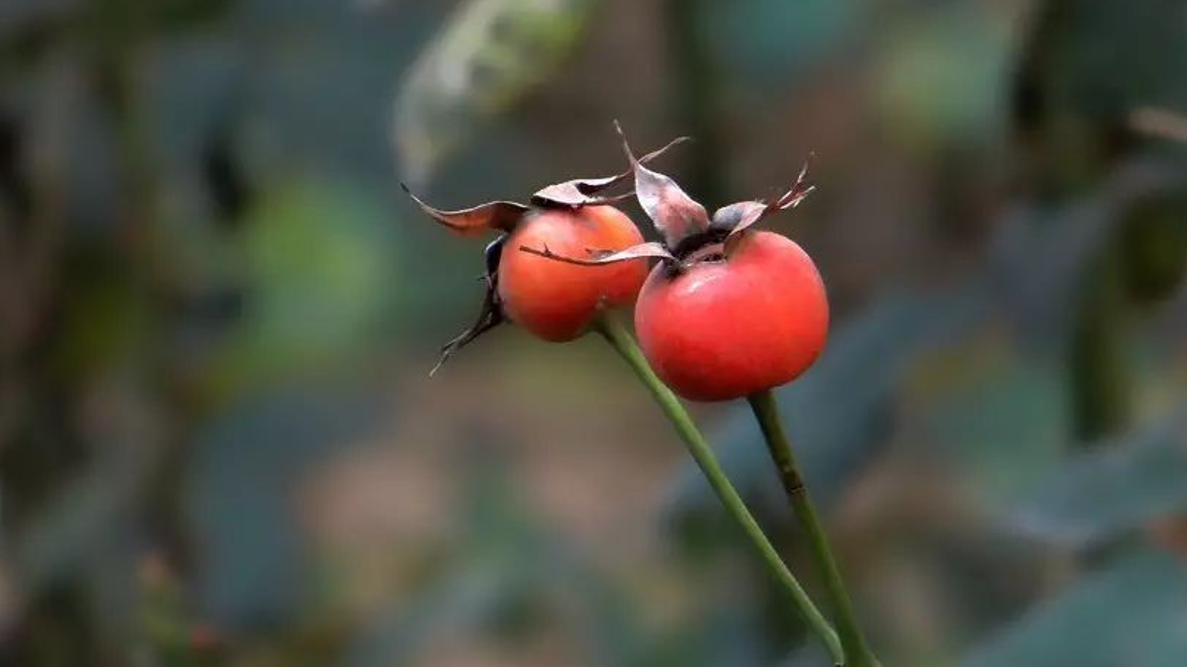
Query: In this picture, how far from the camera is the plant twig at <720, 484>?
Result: 27.5 centimeters
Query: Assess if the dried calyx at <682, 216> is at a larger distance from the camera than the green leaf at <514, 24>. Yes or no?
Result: no
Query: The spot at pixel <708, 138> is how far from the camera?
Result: 57.0 centimeters
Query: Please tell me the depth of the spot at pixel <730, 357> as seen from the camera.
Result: 26.9 centimeters
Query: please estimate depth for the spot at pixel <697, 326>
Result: 27.0 centimeters
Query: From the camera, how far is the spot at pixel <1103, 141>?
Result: 44.2 centimeters
